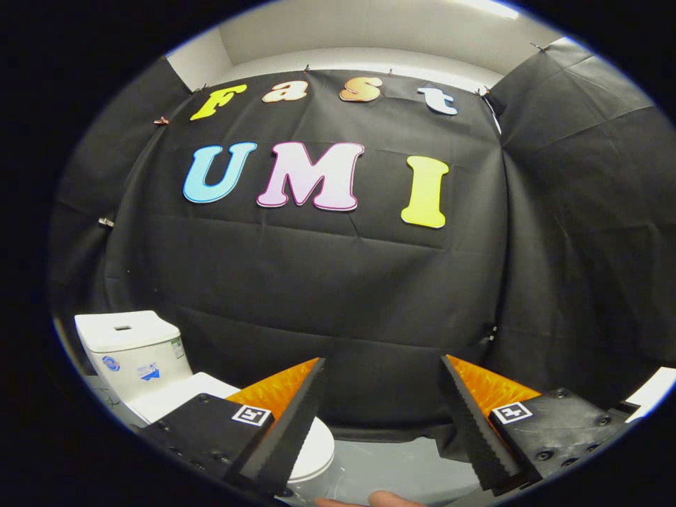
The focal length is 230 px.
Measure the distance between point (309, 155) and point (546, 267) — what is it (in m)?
0.94

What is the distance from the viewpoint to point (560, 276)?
1.416 ft

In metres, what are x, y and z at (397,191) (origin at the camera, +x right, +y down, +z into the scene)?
(0.196, -0.245, 0.748)

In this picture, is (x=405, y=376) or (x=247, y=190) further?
(x=247, y=190)

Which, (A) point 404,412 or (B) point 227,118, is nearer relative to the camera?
(A) point 404,412

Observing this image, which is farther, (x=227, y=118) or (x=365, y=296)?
(x=227, y=118)

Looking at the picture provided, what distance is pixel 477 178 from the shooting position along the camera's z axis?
0.72 metres

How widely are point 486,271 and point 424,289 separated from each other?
0.24 metres

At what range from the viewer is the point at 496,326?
0.65 meters

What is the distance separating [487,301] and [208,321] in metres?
1.01

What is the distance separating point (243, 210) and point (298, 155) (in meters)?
0.31

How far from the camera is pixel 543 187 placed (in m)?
0.50

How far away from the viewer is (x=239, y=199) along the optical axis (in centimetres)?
79.2

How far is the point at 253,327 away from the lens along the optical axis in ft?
2.32

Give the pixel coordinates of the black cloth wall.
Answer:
[351,296]

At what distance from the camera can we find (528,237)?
56.7cm

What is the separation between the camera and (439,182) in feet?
2.44

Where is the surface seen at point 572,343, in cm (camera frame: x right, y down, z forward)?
(63.0, 28.9, 33.4)
